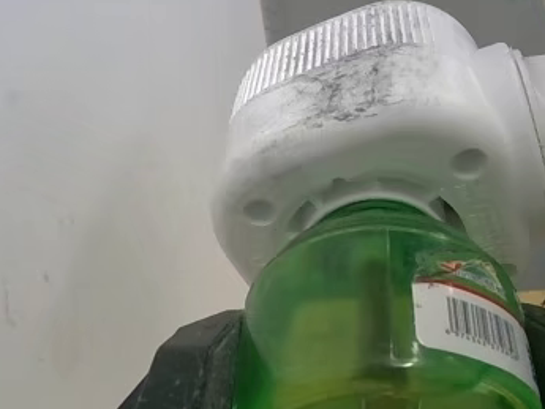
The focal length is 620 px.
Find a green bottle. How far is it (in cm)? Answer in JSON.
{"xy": [387, 401], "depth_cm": 7.3}
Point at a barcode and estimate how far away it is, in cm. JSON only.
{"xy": [473, 322], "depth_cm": 7.7}
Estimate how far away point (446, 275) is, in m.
0.081
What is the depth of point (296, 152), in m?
0.097
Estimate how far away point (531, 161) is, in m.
0.108
